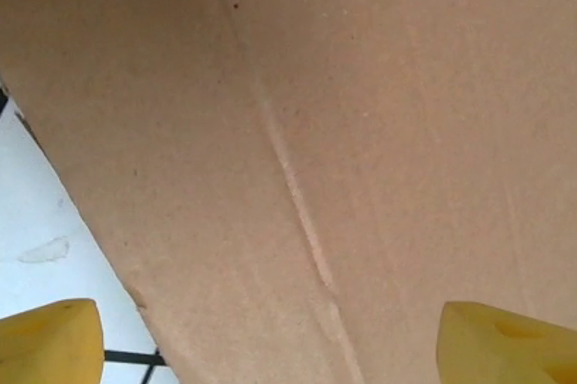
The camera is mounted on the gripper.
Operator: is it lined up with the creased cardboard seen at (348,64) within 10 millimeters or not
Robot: no
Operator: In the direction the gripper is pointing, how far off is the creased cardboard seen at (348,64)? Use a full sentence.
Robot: Looking down the gripper's axis, the fingertips are behind the creased cardboard seen at (348,64) by 3.0 inches.
